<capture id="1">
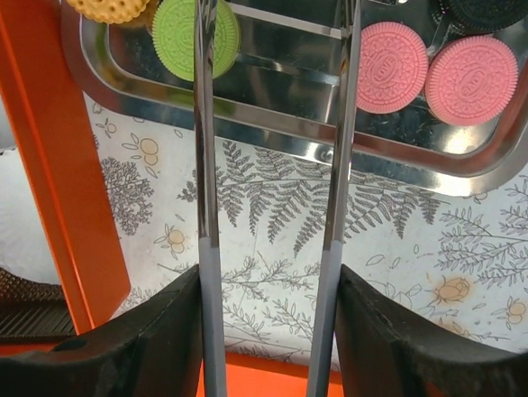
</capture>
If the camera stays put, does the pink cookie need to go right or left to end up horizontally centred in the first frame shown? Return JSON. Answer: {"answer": "left"}
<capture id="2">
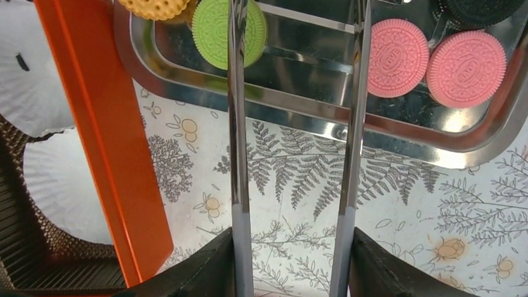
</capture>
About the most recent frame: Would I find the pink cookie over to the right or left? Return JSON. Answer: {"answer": "right"}
